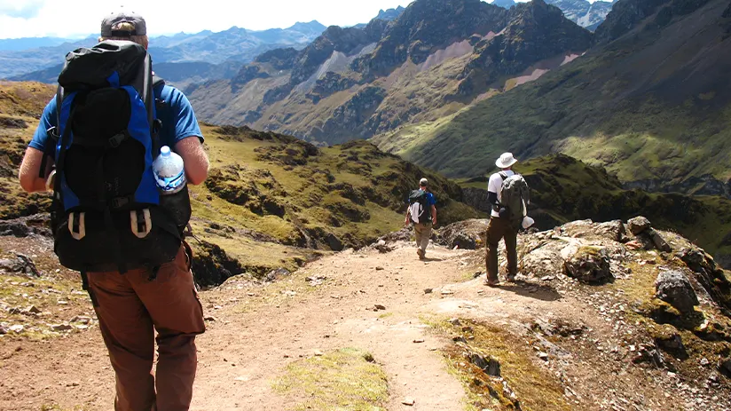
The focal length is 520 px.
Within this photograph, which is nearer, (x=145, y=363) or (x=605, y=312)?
(x=145, y=363)

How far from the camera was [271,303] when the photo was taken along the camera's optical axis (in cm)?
1859

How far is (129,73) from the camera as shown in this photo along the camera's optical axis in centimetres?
602

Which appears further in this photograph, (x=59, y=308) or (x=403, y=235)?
(x=403, y=235)

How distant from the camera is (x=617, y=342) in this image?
15.3 m

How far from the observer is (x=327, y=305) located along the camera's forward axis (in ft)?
60.1

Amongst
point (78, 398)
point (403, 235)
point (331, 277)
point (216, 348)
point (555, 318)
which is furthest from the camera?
point (403, 235)

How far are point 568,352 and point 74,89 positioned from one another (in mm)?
13596

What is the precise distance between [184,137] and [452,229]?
38.2 m

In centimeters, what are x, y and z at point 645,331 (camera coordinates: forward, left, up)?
(1579, -851, -383)

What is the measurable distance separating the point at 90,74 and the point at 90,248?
6.31 ft

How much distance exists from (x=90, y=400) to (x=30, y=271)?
11376 mm

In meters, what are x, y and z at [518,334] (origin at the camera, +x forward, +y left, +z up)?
(14.55, -4.29, -3.60)

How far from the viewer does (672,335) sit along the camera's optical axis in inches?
617

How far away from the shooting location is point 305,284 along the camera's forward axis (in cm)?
2180

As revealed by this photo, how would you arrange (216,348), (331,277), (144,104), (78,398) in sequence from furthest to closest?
1. (331,277)
2. (216,348)
3. (78,398)
4. (144,104)

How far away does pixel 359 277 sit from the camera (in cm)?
2320

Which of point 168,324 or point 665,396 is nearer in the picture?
point 168,324

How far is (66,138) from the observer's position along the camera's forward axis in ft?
18.9

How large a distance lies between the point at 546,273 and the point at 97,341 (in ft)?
47.9

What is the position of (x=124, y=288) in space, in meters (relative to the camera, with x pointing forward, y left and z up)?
(6.08, 2.82, -0.98)

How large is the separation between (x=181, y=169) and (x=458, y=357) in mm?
7985

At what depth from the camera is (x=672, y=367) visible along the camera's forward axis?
1517 cm
